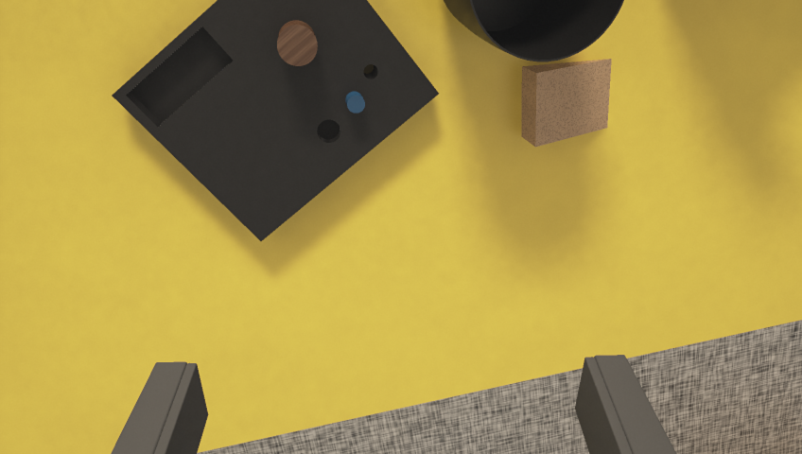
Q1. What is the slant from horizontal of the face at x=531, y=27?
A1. 85°

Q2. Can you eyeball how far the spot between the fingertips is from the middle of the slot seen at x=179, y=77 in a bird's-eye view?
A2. 8.2 centimetres

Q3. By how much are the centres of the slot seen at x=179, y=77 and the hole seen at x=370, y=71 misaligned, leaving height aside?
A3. 11.3 centimetres

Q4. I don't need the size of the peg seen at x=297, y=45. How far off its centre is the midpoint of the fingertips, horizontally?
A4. 3.0 centimetres

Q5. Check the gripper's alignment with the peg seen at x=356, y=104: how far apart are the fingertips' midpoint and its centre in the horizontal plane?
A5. 2.3 centimetres

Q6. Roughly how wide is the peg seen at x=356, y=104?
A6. 1.1 centimetres

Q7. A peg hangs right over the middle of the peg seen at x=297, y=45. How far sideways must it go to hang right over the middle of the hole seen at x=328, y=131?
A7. 5.8 centimetres

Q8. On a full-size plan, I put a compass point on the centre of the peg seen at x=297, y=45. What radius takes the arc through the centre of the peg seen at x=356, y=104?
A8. 4.9 centimetres

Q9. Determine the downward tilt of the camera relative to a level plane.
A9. 67°

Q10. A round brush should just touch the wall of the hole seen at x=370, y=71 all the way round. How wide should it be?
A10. 0.9 centimetres

